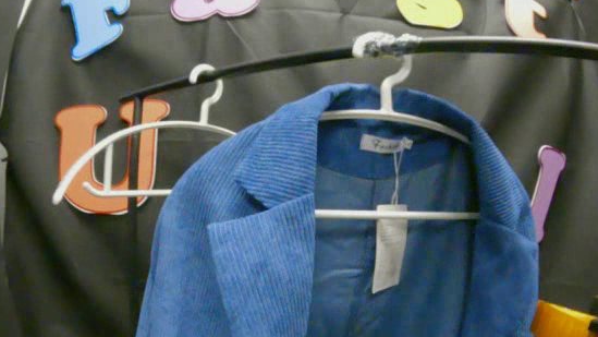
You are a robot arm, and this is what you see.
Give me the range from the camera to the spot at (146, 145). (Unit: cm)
70.4
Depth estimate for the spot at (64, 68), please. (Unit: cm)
74.2
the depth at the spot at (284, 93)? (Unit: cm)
74.3
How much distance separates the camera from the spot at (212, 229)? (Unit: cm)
21.9
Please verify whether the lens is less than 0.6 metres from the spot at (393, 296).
yes
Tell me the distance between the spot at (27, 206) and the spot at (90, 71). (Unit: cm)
43.9
